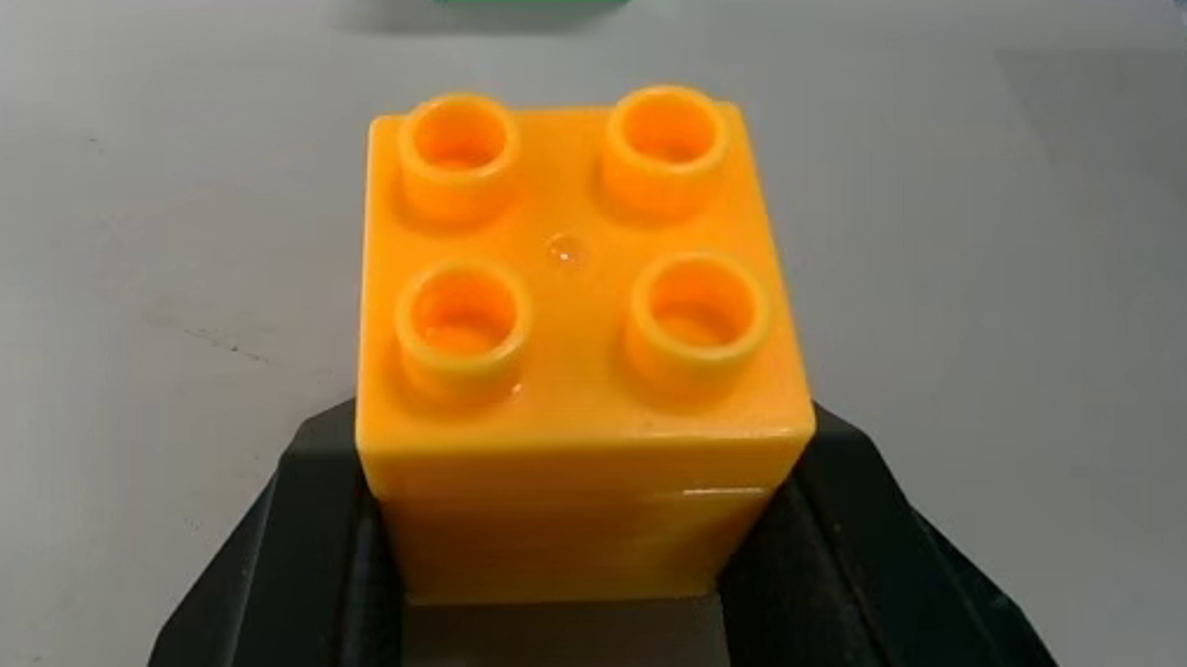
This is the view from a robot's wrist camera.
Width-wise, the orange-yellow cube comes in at 3.3 cm.
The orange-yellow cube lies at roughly 6.8 cm from the camera.
